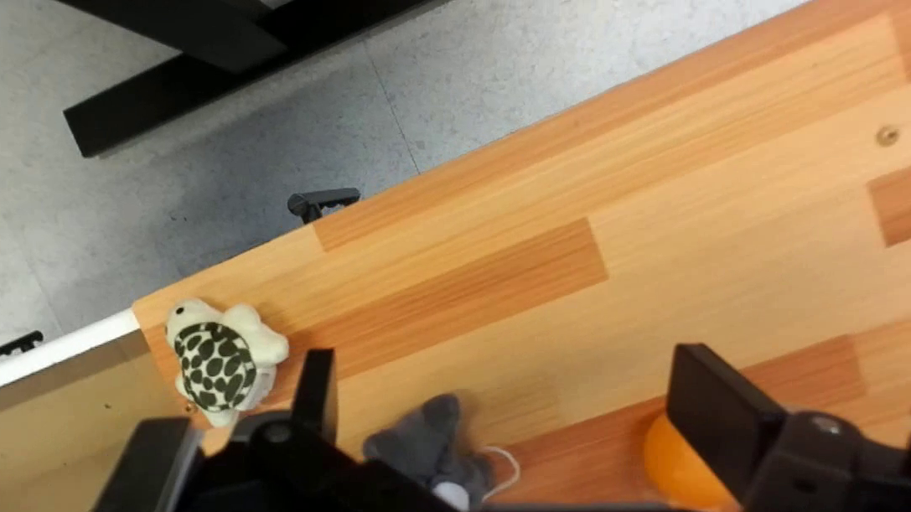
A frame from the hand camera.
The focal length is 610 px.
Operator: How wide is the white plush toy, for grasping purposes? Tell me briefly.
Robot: I'd estimate 65mm.
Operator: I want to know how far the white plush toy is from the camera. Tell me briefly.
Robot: 285mm or so.
